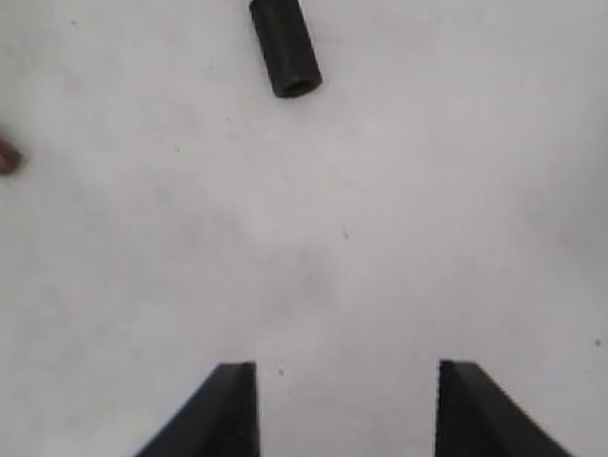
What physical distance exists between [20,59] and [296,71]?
87 millimetres

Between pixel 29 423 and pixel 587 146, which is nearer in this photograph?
pixel 29 423

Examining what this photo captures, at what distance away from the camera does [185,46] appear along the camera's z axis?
0.803 feet

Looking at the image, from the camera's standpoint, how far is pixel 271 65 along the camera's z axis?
0.25 meters

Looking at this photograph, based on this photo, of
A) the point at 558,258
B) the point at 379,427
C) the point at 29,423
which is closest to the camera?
the point at 29,423

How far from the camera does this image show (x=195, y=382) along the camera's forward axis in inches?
8.78

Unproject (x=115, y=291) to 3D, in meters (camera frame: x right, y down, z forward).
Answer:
(-0.058, 0.019, 0.223)

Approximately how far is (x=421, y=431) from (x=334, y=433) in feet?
0.10

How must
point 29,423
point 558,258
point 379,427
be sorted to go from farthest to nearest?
point 558,258 > point 379,427 > point 29,423

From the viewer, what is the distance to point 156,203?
0.759 feet

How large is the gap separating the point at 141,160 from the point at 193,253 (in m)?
0.03

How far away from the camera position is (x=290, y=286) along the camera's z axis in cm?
23.7

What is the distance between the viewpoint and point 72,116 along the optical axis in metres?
0.23

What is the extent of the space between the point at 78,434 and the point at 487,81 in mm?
191

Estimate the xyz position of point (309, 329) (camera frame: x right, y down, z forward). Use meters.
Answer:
(0.002, 0.033, 0.236)

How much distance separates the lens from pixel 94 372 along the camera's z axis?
216mm

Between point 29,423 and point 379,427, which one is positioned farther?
point 379,427

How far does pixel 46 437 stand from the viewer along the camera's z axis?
210 millimetres

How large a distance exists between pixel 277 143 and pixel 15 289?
0.09m

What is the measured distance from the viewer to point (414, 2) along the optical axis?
0.27 metres

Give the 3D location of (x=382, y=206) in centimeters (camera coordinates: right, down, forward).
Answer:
(2.8, -0.8, 25.2)

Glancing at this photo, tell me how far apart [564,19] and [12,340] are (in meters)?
0.24

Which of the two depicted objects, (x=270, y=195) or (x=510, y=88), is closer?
(x=270, y=195)
